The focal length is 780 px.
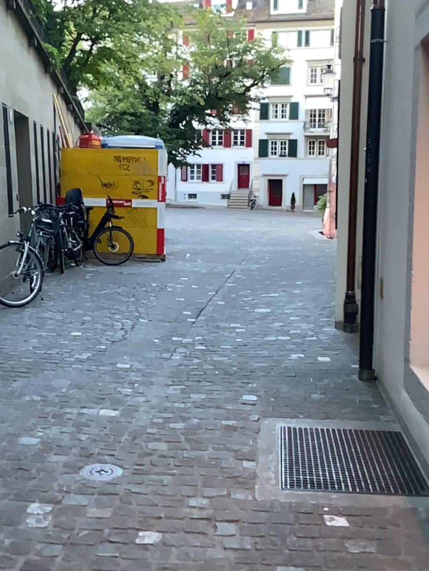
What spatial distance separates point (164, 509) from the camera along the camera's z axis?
319 cm

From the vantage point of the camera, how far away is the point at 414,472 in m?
3.74

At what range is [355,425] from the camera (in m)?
4.37

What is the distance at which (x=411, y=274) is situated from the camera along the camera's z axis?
4.19 meters

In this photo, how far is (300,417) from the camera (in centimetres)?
447

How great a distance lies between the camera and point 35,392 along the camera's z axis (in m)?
4.81

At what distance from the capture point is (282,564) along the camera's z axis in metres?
2.75

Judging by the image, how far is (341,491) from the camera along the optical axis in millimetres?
3407

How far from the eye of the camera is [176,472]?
360 cm
